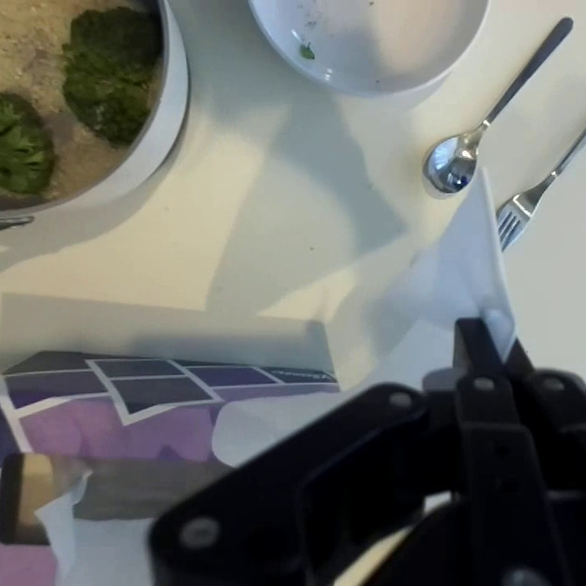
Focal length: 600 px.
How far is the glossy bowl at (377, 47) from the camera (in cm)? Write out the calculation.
True size: about 14.3 cm
Edges: (274, 48), (469, 48)
Apparent size = 469 - 274 = 195 px
Distance from the camera = focal length * true size / apparent size = 600 * 14.3 / 195 = 44.0 cm
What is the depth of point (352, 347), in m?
0.497
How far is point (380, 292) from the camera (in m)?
0.497
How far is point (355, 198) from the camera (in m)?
0.483
